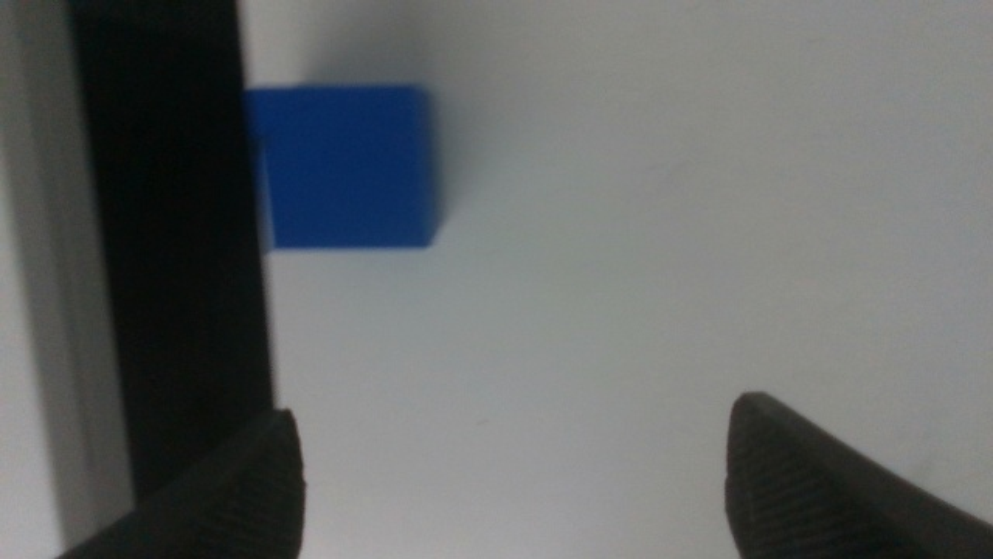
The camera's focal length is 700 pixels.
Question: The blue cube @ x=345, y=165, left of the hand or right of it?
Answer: left

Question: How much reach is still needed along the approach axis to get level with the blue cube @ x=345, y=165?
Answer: 10.3 centimetres

